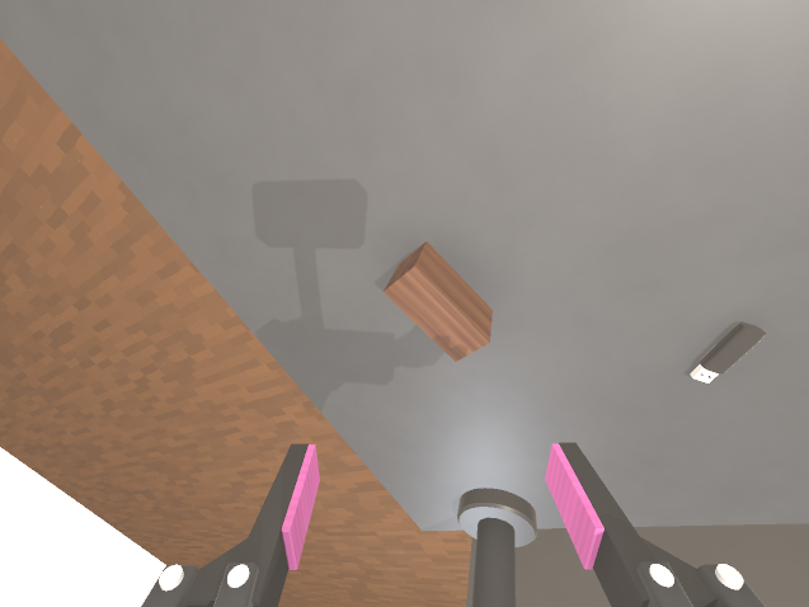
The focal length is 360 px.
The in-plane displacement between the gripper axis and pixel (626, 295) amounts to 15 centimeters right and 1 centimeter up.
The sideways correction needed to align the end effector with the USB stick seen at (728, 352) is 21 centimeters right.
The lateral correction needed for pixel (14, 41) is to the left.
